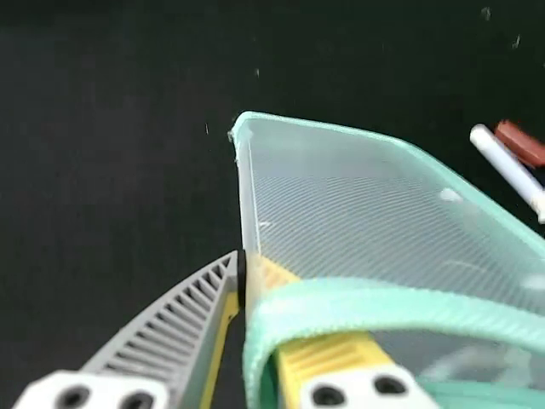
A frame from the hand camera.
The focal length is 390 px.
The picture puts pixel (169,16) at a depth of thirty-three centimetres.
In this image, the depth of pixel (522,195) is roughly twenty-eight centimetres.
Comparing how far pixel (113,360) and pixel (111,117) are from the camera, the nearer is pixel (113,360).
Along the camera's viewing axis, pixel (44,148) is thirty-two centimetres out.
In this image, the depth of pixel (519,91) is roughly twenty-nine centimetres.
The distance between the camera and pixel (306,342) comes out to eight centimetres.
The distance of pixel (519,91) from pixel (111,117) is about thirty-two centimetres.
